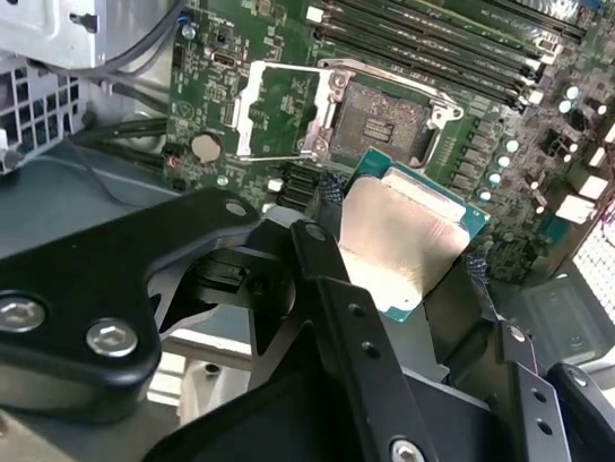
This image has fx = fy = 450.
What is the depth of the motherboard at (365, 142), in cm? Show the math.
Physical span ≈ 30.4 cm
Endpoints: (167, 142), (595, 142)
Span in pixels = 595 - 167 = 428 px
Depth = focal length × physical span / span in pixels = 450 × 30.4 / 428 = 32.0 cm
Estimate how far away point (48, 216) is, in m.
0.274
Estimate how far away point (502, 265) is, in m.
0.378
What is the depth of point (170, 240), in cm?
8.4
